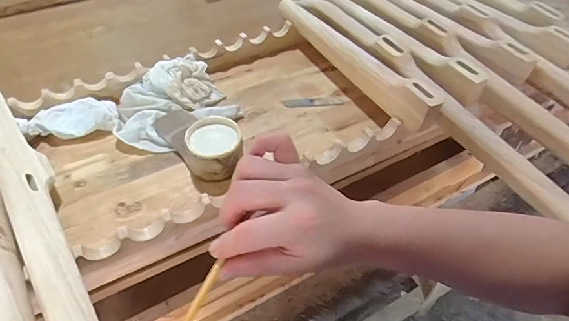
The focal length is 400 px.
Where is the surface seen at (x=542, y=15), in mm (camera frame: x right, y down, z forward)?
(456, -255, 709)

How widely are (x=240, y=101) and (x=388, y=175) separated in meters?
0.317

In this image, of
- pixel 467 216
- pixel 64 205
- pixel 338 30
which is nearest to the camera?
pixel 467 216

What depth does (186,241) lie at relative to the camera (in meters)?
0.503

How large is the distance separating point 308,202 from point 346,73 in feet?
1.490

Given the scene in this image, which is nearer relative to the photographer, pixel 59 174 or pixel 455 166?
pixel 59 174

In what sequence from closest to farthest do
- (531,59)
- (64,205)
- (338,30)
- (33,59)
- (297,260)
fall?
(297,260) → (64,205) → (531,59) → (338,30) → (33,59)

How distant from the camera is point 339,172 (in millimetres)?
575

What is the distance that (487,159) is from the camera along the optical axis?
1.725ft

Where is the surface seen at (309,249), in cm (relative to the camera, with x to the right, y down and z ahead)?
(1.7, 6.2, 27.7)

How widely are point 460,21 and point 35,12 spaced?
0.924m

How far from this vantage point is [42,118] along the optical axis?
0.619m

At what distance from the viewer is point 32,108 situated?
63.8 centimetres

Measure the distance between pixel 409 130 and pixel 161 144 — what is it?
0.375m

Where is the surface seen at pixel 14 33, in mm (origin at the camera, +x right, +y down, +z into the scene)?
(-600, -282, 880)

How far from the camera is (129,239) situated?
0.461m

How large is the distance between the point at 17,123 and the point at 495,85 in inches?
28.54

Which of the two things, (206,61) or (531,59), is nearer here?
(531,59)

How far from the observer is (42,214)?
0.455 m

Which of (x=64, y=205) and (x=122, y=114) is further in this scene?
(x=122, y=114)

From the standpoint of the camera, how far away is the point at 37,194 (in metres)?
0.478

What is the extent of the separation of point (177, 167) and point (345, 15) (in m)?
0.418

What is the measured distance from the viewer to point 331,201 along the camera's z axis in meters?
0.293
